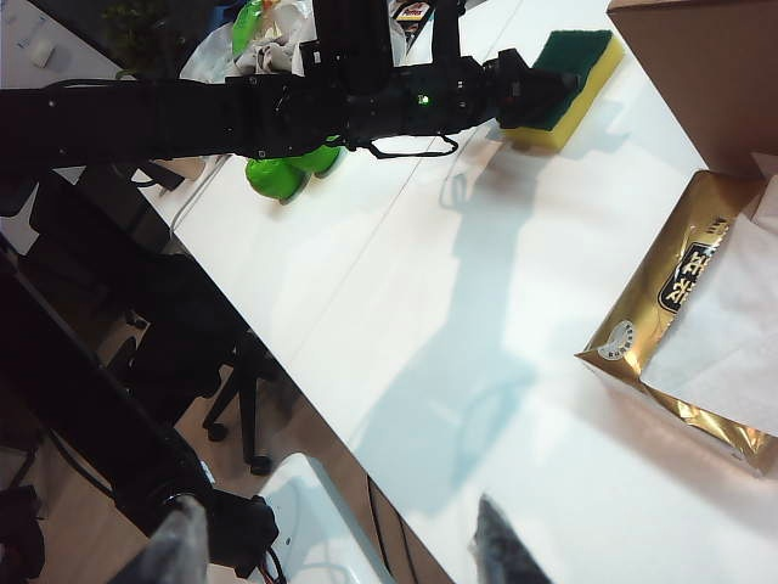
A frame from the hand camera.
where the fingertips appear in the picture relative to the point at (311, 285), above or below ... Below.
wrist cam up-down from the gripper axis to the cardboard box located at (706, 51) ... 43 mm up.
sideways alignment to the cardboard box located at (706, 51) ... 143 mm right.
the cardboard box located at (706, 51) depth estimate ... 246 mm.
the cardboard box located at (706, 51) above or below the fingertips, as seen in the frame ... Above.
